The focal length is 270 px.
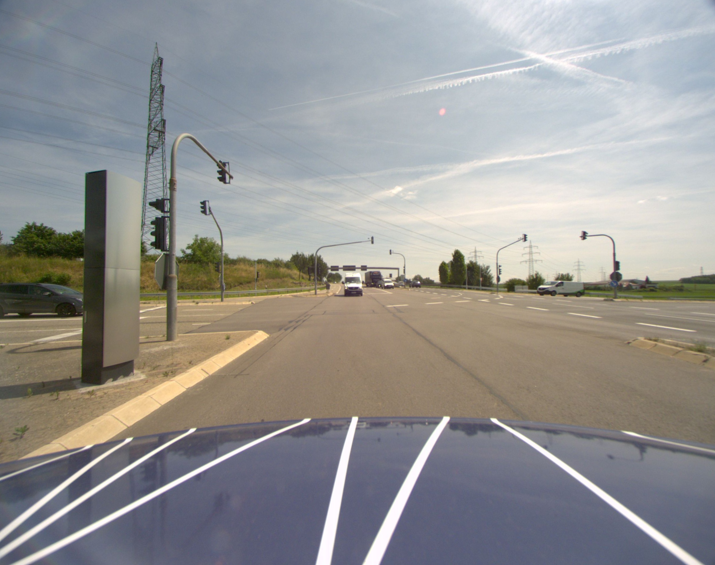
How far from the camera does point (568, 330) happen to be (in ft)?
28.5

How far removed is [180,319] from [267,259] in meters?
37.2

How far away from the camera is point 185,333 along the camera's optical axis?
30.6 ft

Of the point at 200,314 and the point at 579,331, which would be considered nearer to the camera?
the point at 579,331

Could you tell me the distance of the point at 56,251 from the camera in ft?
104

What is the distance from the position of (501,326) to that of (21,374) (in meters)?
12.0

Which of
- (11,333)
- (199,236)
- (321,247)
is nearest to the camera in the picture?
(11,333)

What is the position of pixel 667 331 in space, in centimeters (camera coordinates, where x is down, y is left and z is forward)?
(158, -1001, 882)

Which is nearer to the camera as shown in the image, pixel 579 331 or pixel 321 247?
pixel 579 331

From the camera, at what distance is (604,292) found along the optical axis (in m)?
42.5

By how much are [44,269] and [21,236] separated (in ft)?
19.9

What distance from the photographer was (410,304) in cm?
1880

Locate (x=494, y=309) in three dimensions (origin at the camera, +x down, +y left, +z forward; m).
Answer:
(1.49, -7.66, 15.24)

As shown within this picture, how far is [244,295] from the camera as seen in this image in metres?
34.4

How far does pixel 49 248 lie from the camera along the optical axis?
3185 centimetres

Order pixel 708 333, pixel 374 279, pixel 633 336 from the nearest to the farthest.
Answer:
pixel 633 336, pixel 708 333, pixel 374 279

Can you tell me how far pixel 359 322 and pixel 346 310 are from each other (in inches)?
206

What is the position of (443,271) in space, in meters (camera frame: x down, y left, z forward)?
(-3.11, -23.34, 74.00)

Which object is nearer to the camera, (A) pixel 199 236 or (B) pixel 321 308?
(B) pixel 321 308

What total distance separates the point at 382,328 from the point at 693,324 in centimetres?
1203

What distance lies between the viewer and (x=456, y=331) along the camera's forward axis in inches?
337

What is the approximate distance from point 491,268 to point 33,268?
222 ft

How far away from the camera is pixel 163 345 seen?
6841 millimetres
